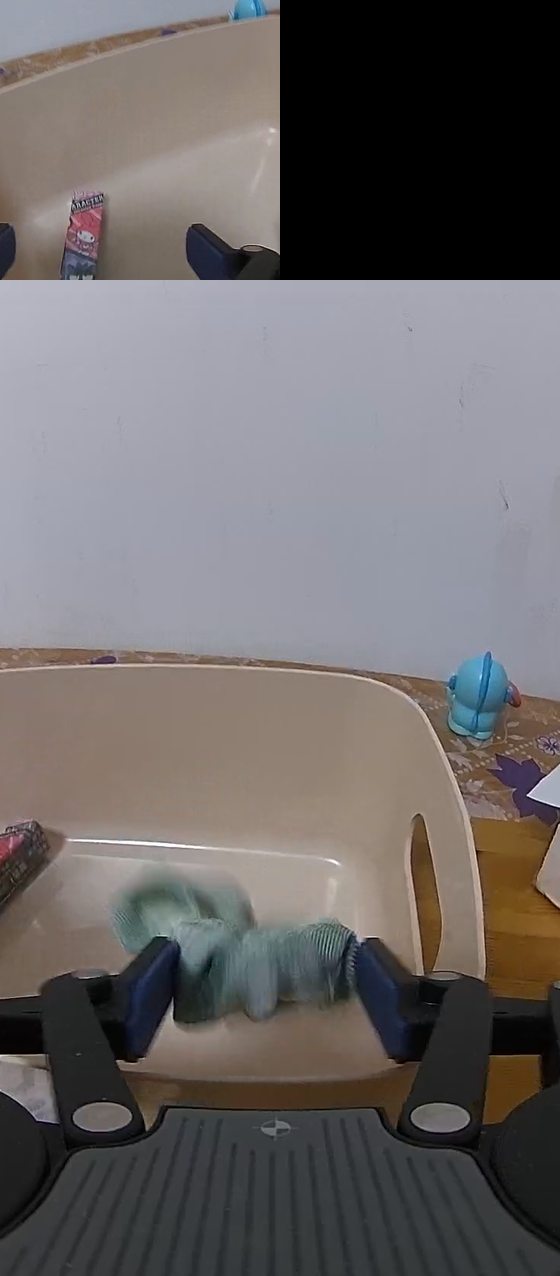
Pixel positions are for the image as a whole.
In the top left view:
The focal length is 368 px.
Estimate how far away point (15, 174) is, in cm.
26.4
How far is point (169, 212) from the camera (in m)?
0.281
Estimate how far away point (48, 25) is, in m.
0.486
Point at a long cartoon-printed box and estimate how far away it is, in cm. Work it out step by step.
Location: (80, 257)
Edge pixels: (62, 259), (97, 264)
Apparent size = √((97 - 62)² + (264 - 259)²) = 35 px
True size ≈ 2.3 cm
Distance = focal length × true size / apparent size = 368 × 2.3 / 35 = 24.2 cm
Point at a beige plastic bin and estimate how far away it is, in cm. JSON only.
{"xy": [152, 66], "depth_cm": 25.9}
